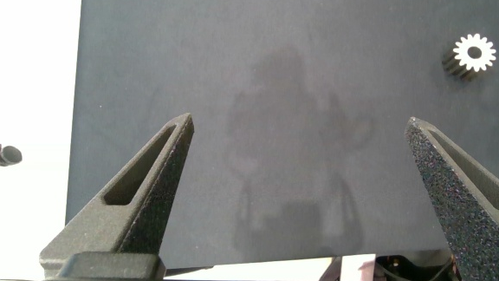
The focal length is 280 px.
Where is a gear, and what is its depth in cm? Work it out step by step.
Pixel: (469, 57)
Edges: (456, 46), (485, 70)
Span in the image = sqrt((485 - 456)^2 + (70 - 46)^2) = 38 px
Real span ≈ 3.7 cm
Distance from the camera = focal length * real span / span in the image = 280 * 3.7 / 38 = 27.3 cm
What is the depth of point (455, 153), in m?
0.100
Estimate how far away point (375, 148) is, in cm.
30.4
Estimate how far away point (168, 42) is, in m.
0.346
